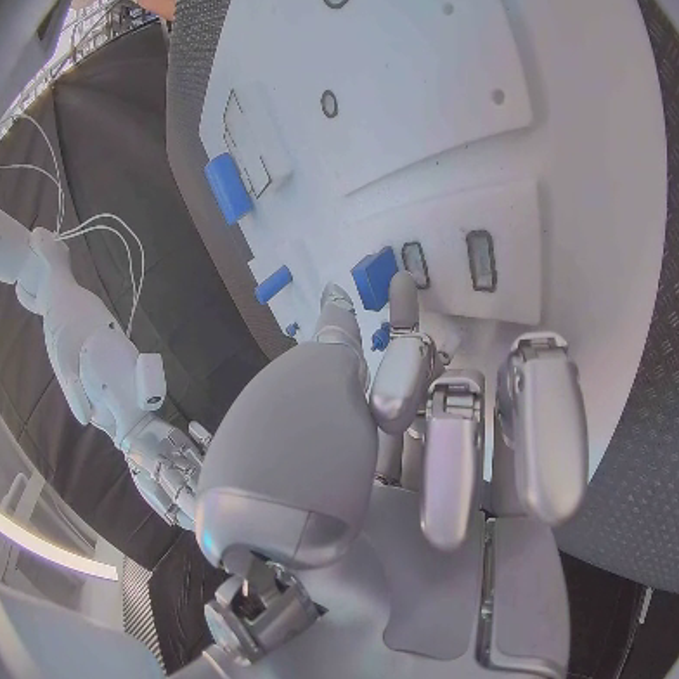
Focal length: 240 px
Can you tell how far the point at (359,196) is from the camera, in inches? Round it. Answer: 5in
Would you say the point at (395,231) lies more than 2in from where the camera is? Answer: yes
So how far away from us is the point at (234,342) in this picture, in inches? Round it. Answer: 41in
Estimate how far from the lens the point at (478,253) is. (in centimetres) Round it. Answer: 9cm
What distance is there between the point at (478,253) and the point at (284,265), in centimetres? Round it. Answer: 19cm
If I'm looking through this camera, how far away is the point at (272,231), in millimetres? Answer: 245mm
